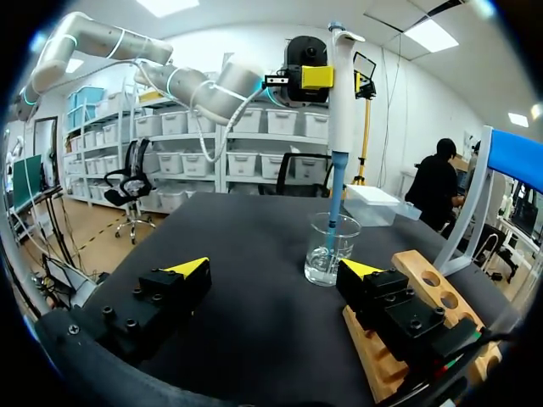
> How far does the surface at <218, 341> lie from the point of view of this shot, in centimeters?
About 12.5 cm.
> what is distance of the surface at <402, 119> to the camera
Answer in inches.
Close to 76.2 in.
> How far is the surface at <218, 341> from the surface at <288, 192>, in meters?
Straight line: 1.286 m.
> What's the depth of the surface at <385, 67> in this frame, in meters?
Roughly 1.672 m.
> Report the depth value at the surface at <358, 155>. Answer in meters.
That's 2.083 m.
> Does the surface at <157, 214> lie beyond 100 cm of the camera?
yep
